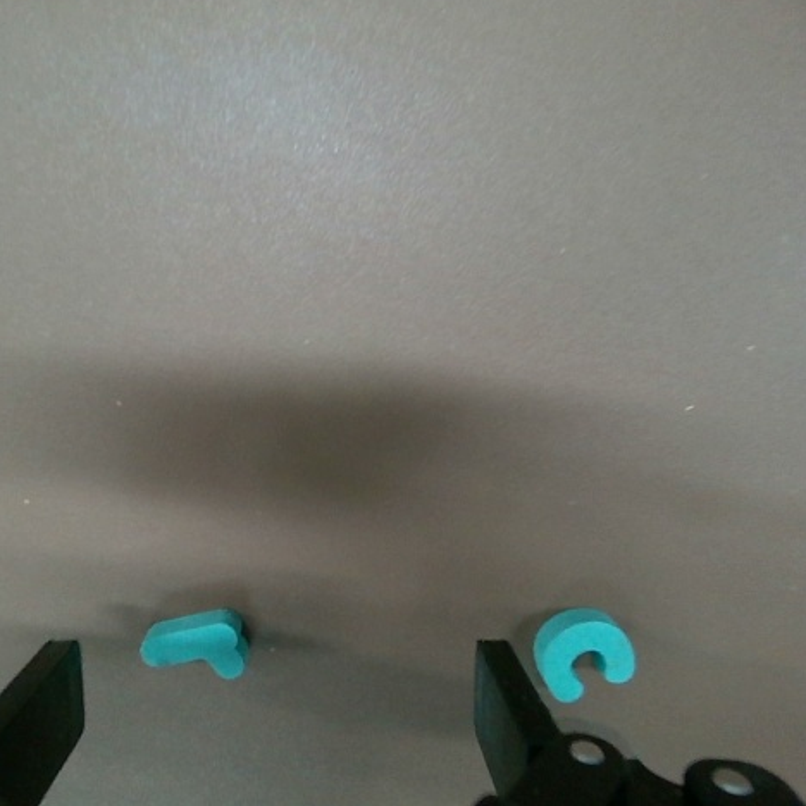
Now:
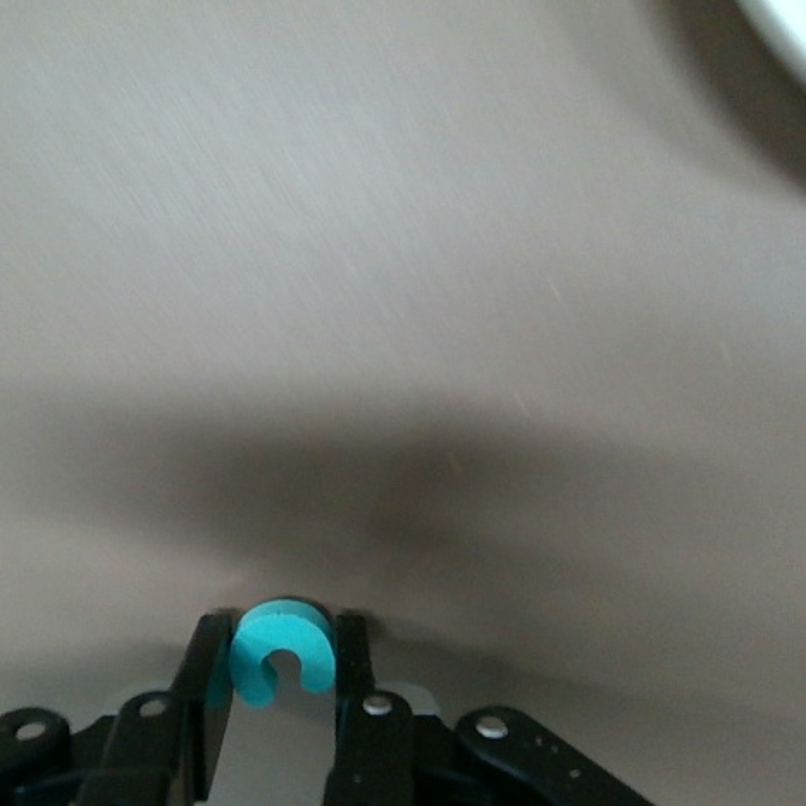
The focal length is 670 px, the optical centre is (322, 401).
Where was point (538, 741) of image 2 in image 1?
on the gripper
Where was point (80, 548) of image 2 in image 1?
[357, 523]
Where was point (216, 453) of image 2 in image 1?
[483, 426]
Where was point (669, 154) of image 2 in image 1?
out of view
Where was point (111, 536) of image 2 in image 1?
[386, 509]
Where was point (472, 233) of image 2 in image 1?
[721, 206]
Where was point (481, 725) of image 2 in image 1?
on the gripper
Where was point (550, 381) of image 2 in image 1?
[789, 339]
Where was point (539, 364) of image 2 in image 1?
[780, 324]
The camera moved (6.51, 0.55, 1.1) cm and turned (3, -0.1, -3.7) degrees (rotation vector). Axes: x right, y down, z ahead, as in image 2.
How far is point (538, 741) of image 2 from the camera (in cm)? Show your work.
Same point in image 1: it moves with the camera, so can't triangulate
Estimated depth ≈ 10.5 cm
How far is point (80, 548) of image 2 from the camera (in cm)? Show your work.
Same point in image 1: (357, 523)
Lens distortion: small
With the camera's turn undone = (357, 523) rotated by (-3, 0.1, 3.7) degrees = (349, 562)
Shift in x = 349 - 80 = 269 px
Pixels from centre = 349 - 322 = 27 px
Depth = (focal length * move right - pixels from centre * move ahead) / shift = (670 * 6.51 - 27 * 1.1) / 269 = (4361.7 - 29.7) / 269 = 4332 / 269 = 16.1 cm
